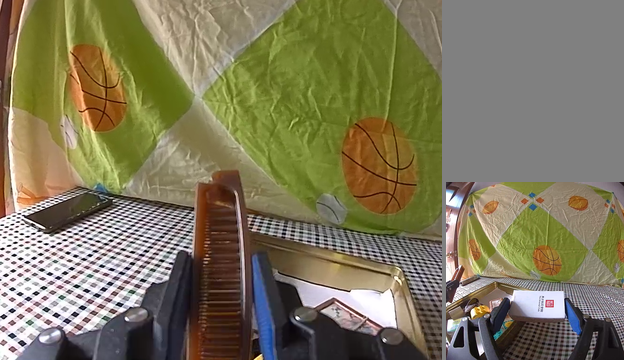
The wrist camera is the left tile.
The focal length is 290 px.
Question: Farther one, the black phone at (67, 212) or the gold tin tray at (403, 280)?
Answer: The black phone.

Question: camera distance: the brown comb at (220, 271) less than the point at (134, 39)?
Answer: Yes.

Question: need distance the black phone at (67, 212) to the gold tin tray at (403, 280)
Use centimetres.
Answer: Around 48 centimetres.

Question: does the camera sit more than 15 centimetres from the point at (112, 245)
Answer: Yes.

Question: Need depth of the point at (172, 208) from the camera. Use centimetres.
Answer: Around 51 centimetres.

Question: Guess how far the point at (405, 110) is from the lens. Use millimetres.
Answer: Around 393 millimetres.

